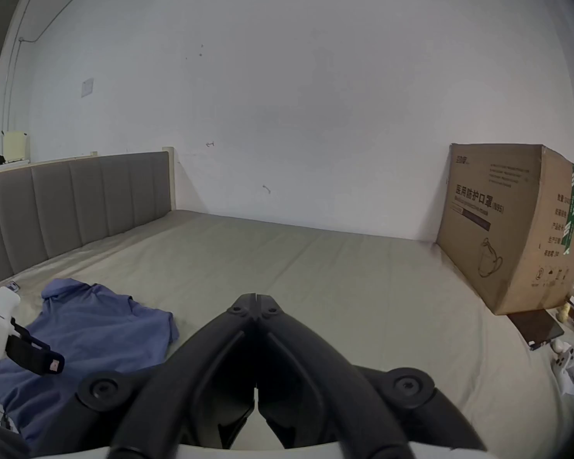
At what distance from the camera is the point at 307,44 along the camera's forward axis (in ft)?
2.67

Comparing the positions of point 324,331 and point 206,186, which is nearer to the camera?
point 324,331

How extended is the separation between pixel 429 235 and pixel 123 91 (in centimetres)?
215.0

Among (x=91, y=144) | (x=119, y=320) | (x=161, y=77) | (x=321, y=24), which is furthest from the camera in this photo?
(x=91, y=144)

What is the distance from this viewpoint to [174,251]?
719 mm

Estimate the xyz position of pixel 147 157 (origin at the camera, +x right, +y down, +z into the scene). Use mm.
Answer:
(-704, -357, 924)

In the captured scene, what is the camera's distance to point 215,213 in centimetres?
120.7

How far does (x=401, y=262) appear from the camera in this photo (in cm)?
77.7

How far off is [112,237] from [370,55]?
57.02 inches

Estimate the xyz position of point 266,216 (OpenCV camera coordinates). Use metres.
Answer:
(-0.105, -0.068, 1.153)

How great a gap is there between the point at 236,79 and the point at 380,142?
78.6cm

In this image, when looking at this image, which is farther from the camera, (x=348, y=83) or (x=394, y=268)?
(x=348, y=83)

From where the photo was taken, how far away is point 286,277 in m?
0.65

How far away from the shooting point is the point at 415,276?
0.69m

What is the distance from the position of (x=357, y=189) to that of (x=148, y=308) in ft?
3.15

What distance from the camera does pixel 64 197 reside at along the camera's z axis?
0.51 meters

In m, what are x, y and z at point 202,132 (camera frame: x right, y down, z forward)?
(-0.456, -0.534, 1.067)

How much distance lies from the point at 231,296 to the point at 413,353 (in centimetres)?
45.2

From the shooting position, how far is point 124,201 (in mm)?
820

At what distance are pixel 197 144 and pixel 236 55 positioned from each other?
547 millimetres

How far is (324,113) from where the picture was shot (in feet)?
3.05

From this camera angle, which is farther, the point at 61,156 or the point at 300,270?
the point at 61,156

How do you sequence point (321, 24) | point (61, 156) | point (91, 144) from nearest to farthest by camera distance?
point (321, 24), point (91, 144), point (61, 156)
